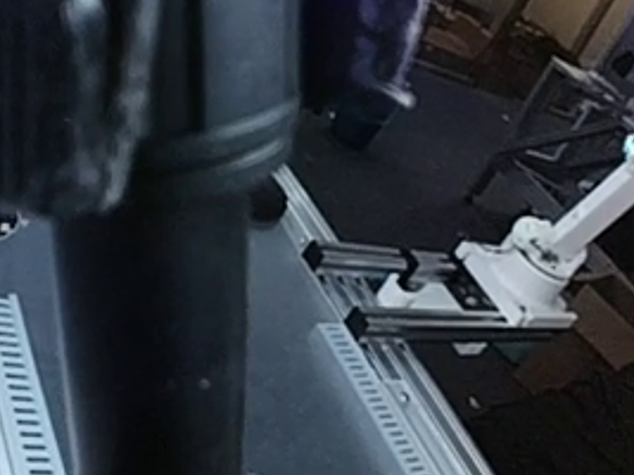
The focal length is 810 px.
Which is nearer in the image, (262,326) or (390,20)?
(390,20)

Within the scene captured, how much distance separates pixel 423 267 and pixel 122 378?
1007 millimetres

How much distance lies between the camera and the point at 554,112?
3.885 metres

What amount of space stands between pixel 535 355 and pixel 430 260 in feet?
5.214

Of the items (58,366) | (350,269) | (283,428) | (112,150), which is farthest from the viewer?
(350,269)

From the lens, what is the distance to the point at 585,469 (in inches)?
38.87

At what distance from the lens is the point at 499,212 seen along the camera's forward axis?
3.655 meters

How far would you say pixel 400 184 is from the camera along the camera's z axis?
3.327 meters

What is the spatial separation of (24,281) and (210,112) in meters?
0.668

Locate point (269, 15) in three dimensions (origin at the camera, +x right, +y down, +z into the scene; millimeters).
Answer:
(-3, -15, 54)

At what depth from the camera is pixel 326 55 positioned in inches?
2.46

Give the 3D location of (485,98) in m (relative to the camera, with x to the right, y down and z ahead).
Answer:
(1.095, -0.861, 5.097)

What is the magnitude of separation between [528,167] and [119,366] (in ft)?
13.060

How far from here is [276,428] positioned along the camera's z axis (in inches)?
27.71

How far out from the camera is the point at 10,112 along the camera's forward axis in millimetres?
39

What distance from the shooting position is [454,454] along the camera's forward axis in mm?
809

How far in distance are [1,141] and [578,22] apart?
5.255 meters

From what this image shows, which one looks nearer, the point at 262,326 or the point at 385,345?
the point at 262,326

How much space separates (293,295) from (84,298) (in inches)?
32.63

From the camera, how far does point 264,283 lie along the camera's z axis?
87.1 centimetres

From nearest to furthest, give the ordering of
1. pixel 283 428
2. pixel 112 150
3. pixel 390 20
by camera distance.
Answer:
pixel 112 150, pixel 390 20, pixel 283 428

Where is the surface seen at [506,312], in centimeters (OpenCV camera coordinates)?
(25.0, 10.1, 105.1)

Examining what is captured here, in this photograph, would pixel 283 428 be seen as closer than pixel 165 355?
No
